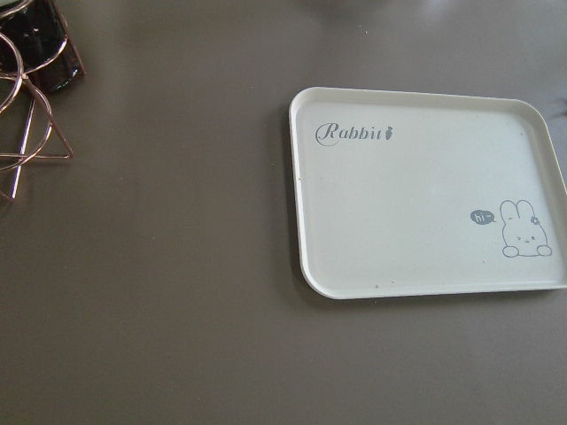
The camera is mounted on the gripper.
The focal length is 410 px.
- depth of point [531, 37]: 0.54 metres.
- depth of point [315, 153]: 0.42 metres.
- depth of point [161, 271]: 0.36 metres.
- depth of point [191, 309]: 0.35 metres.
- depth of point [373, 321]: 0.38 metres.
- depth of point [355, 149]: 0.43 metres.
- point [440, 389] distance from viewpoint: 0.37 metres.
